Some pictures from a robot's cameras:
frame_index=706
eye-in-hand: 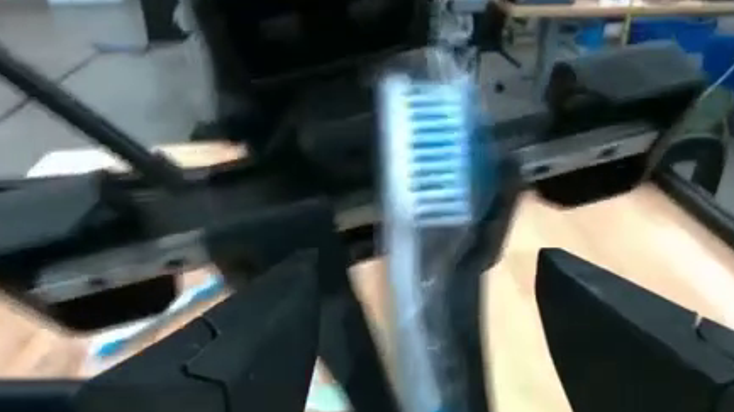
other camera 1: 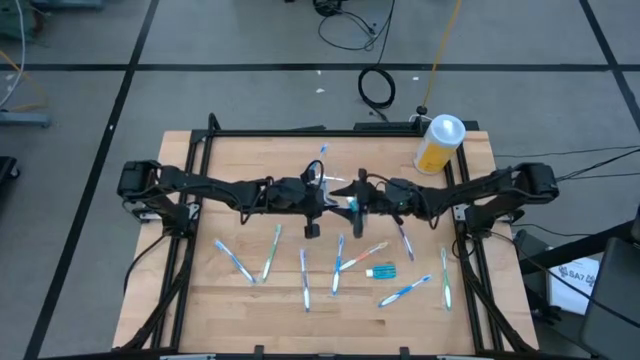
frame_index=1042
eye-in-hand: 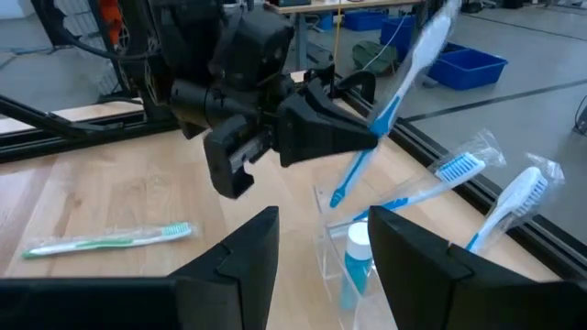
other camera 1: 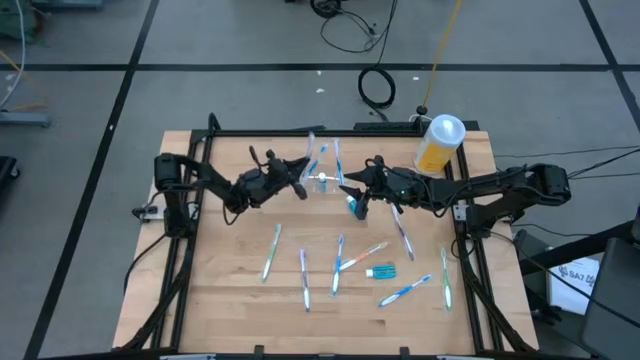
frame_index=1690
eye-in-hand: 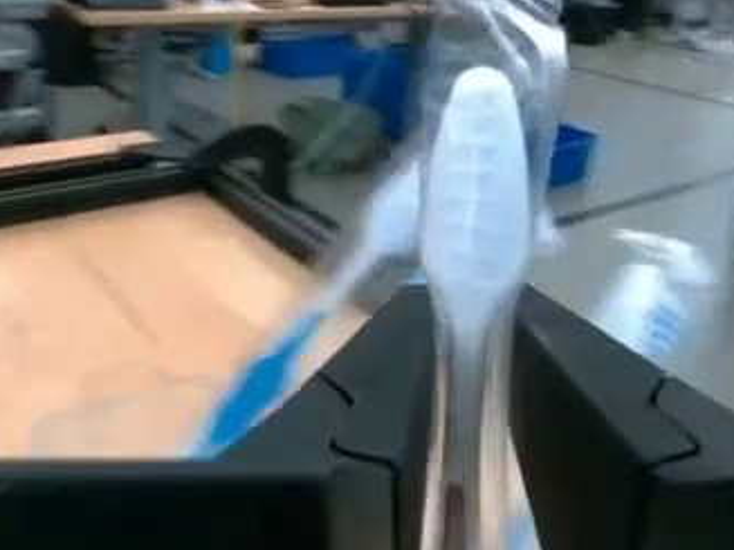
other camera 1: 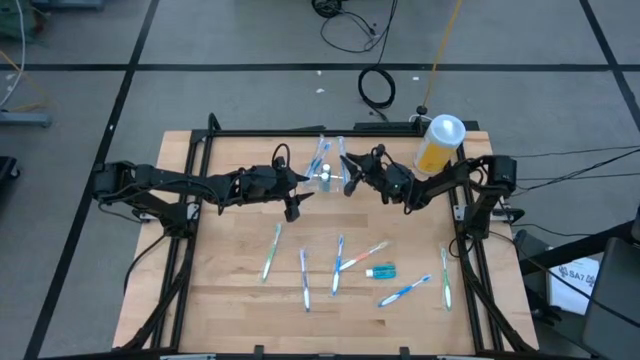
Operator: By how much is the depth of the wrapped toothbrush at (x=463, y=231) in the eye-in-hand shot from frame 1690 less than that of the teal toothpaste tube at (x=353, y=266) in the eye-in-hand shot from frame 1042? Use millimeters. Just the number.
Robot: 136
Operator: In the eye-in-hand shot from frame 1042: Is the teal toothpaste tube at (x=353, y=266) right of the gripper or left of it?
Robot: right
